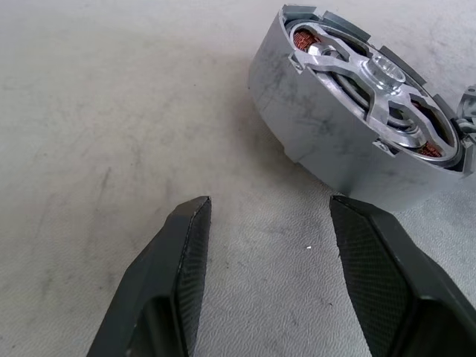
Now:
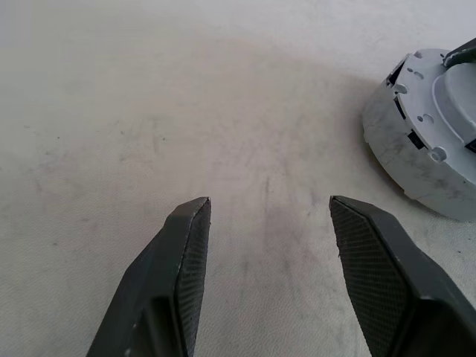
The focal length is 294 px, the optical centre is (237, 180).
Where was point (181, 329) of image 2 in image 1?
on the gripper
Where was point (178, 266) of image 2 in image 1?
on the gripper
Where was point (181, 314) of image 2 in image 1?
on the gripper
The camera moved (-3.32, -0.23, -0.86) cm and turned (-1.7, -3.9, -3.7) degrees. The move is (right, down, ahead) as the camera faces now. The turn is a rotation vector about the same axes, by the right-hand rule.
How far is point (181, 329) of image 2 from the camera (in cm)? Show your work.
In image 1: it moves with the camera, so can't triangulate
Depth by eye ≈ 6.3 cm
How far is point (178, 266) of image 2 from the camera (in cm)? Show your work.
In image 1: it moves with the camera, so can't triangulate
Depth by eye ≈ 6.4 cm
